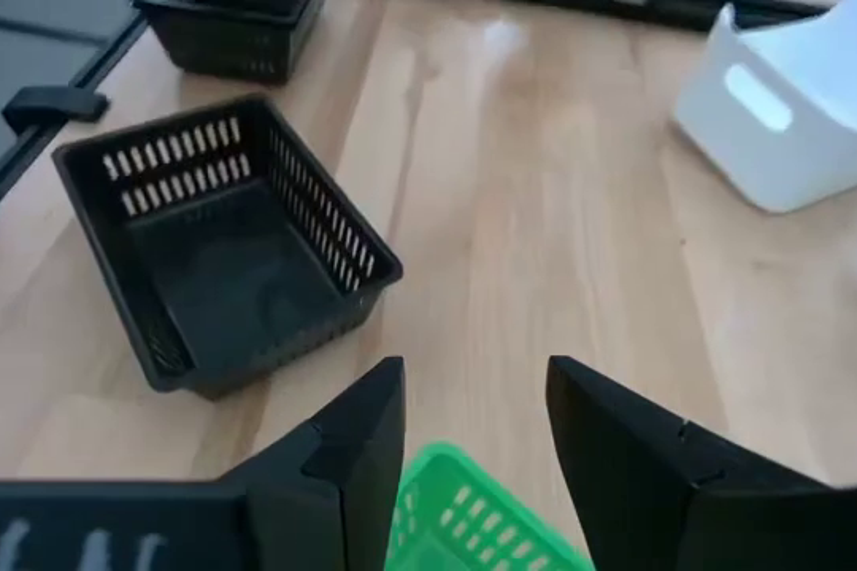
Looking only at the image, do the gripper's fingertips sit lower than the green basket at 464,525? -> no
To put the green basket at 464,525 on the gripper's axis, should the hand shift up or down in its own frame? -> down
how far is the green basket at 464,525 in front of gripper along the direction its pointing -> ~5.7 cm
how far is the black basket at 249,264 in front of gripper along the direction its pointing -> ~17.7 cm
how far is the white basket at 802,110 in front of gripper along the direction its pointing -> ~23.3 cm
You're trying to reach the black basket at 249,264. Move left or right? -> left
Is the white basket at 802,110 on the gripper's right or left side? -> right
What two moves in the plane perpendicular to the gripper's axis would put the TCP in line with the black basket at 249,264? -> left 11.0 cm; down 3.3 cm
